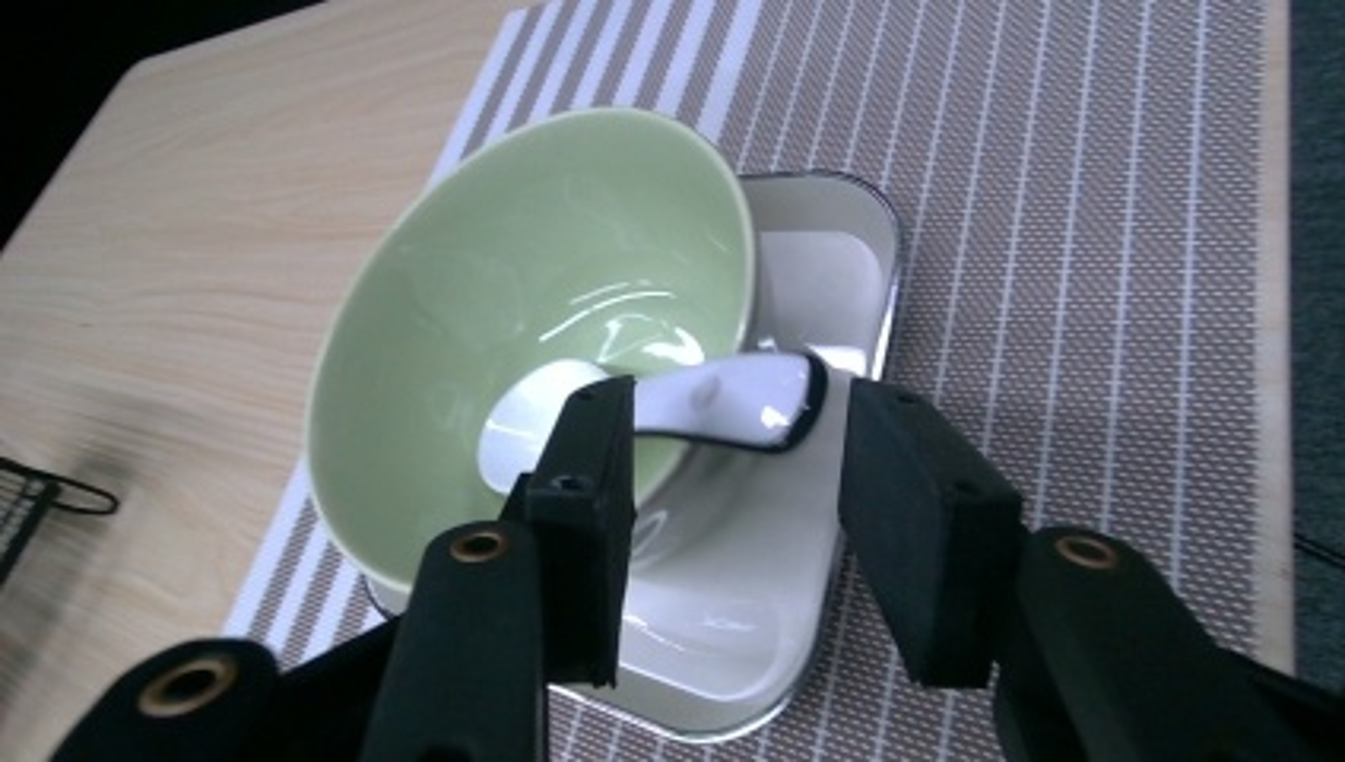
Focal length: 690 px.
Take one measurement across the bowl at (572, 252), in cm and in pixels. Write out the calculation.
Real size ≈ 12.0 cm
Edges: (312, 468), (723, 165)
Apparent size = √((723 − 312)² + (468 − 165)²) = 511 px
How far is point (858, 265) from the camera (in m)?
0.198
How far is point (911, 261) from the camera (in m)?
0.196
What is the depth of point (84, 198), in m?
0.539
